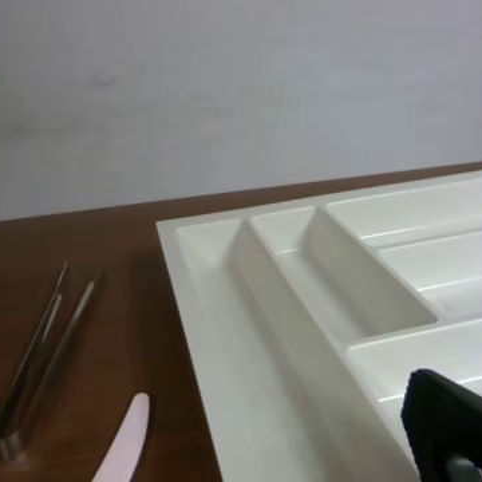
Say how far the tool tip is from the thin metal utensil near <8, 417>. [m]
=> 0.275
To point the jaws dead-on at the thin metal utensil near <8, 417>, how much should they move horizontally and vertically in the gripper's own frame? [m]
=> 0.140 left, 0.180 down
